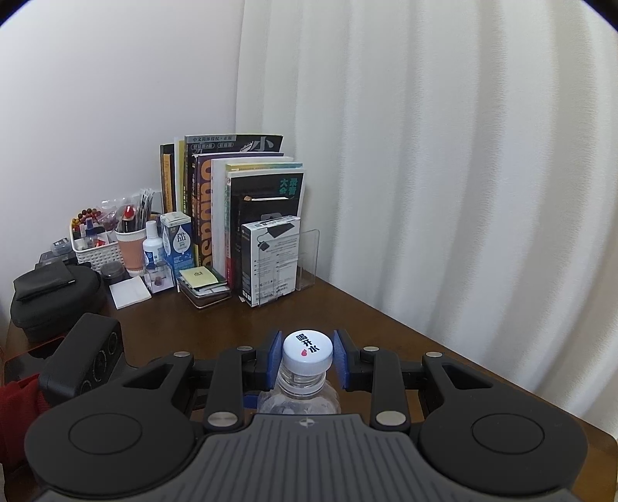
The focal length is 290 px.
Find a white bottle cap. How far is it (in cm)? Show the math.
Location: (308, 349)
Edge pixels: (306, 376), (308, 329)
Span in pixels = sqrt((308 - 306)**2 + (376 - 329)**2) = 47 px
Actual span ~ 2.2 cm
Depth = focal length * actual span / span in pixels = 290 * 2.2 / 47 = 13.6 cm
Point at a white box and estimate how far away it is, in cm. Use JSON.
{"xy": [269, 253], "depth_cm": 47.8}
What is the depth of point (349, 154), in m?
0.497
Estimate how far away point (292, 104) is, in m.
0.571
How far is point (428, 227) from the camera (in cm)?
44.5
